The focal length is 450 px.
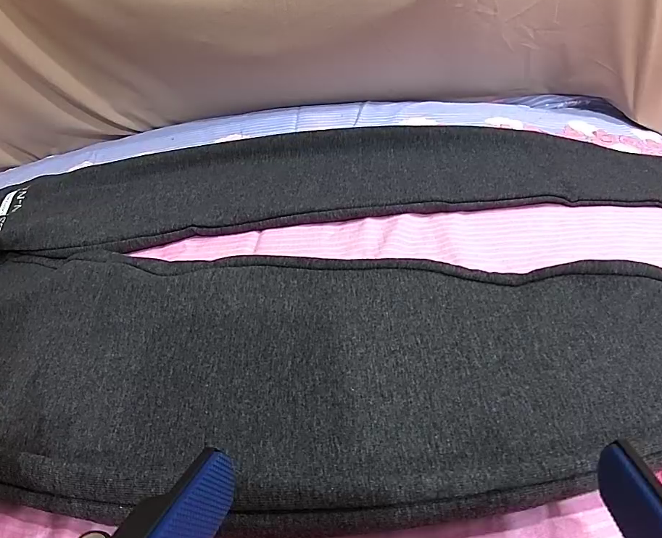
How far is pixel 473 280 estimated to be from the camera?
0.862 ft

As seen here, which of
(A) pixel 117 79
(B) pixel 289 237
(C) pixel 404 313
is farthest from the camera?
(A) pixel 117 79

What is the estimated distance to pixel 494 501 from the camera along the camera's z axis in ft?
0.533

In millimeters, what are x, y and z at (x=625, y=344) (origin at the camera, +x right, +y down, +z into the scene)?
(167, 40, 212)

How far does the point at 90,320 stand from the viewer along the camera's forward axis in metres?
0.269

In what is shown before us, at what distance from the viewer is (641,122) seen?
42.7 cm

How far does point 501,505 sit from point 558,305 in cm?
13.0

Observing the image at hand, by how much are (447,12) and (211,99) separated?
26.0cm

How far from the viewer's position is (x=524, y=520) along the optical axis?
0.177m

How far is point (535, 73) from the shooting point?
1.442ft

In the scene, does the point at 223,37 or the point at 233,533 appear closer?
the point at 233,533

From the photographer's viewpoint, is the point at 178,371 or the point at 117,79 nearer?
the point at 178,371

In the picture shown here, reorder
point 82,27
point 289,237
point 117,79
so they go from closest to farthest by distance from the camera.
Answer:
point 289,237, point 82,27, point 117,79

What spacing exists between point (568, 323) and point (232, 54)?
39.3 centimetres

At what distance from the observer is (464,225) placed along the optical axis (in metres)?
0.313

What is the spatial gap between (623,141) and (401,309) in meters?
0.384

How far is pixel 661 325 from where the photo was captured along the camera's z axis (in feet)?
0.714

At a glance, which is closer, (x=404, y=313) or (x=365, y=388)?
(x=365, y=388)

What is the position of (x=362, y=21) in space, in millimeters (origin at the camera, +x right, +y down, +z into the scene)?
(21, -243, 388)

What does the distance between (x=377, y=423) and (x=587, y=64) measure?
462 mm

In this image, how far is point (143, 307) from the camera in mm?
273

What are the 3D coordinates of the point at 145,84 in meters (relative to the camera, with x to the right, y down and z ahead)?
(-0.212, -0.206, 0.437)

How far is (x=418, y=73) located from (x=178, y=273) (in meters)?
0.318
